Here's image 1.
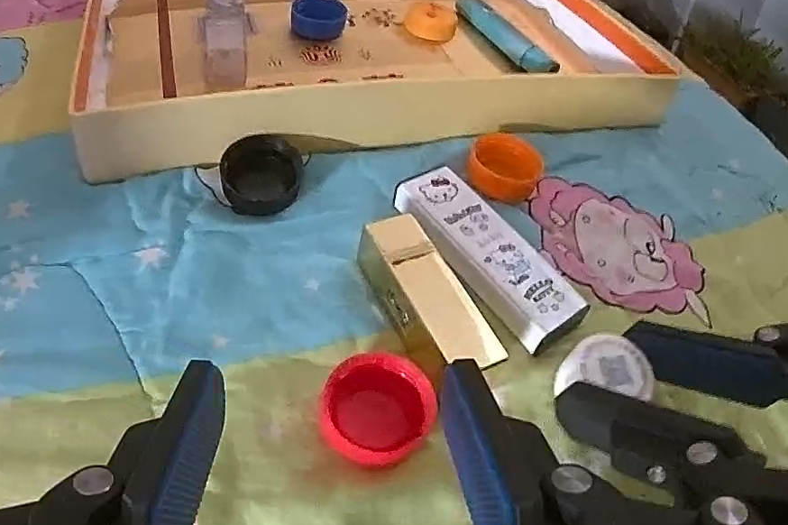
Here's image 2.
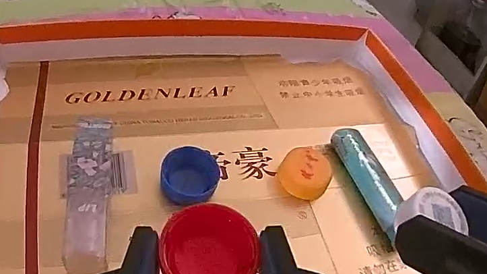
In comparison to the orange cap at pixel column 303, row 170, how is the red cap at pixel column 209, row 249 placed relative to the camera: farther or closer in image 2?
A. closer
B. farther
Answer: A. closer
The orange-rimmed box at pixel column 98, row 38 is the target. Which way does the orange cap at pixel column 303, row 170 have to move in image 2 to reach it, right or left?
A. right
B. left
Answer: B. left
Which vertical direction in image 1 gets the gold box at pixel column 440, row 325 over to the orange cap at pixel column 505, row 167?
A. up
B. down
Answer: A. up
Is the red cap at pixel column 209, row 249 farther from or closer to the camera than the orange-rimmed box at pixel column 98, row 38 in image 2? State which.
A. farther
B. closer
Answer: B. closer
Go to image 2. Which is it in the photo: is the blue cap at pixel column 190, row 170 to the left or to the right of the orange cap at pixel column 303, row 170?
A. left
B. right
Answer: A. left
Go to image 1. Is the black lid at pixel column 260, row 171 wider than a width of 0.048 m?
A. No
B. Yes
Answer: A. No
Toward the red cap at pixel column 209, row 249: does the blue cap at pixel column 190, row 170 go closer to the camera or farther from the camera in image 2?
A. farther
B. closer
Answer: B. closer
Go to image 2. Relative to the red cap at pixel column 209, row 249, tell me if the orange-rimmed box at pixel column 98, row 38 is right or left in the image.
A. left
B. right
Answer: A. left
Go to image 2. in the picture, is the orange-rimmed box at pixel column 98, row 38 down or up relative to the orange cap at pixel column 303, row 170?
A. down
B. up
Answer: B. up
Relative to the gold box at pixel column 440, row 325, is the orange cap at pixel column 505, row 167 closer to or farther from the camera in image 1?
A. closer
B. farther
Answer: B. farther
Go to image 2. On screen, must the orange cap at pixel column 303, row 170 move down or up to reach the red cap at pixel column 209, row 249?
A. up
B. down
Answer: B. down
